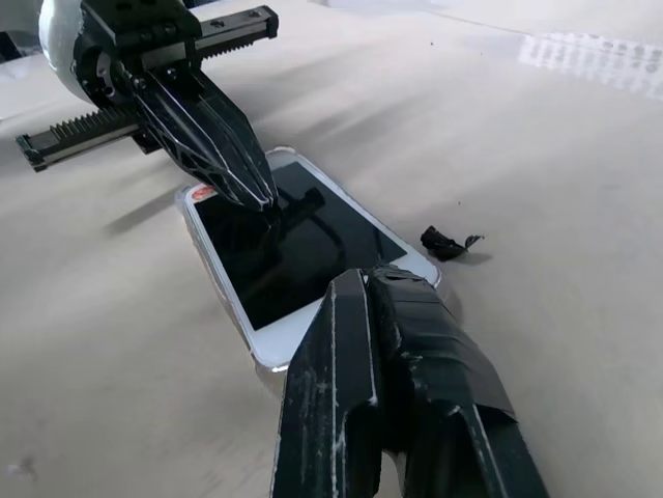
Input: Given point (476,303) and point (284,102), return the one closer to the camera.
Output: point (476,303)
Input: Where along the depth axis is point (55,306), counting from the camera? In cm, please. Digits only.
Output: 15.0
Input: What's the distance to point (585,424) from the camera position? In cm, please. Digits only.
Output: 8.7
